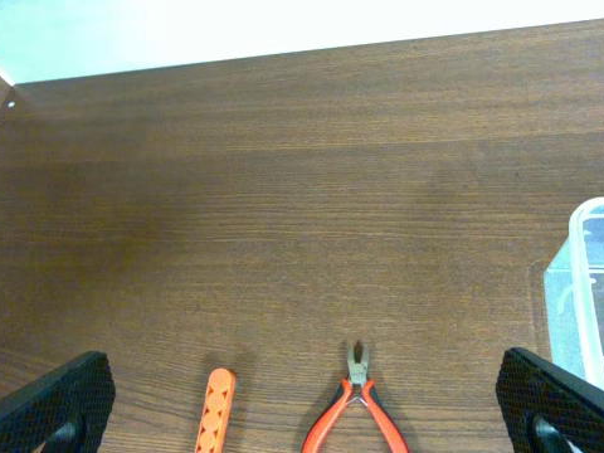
Q1. Could you estimate how far the surface at (88, 263) is from the camera?
A1. I'd estimate 432 mm.

Q2. In terms of depth, which comes first from the camera: the surface at (383, 354) or the surface at (191, 266)?
A2. The surface at (383, 354), I think.

Q3. What's the z-distance of the surface at (594, 229) from the camera?
A3. Maybe 261 mm.

Q4. What's nearer the camera in this picture, the surface at (285, 243) or the surface at (144, 194)?
A4. The surface at (285, 243) is closer.

Q5. What's the length of the vector from the surface at (594, 229) to the surface at (285, 243)?
A5. That's roughly 245 mm.

Q6. If I'm looking through this camera, how far away is the surface at (322, 345)?
A6. About 342 mm.

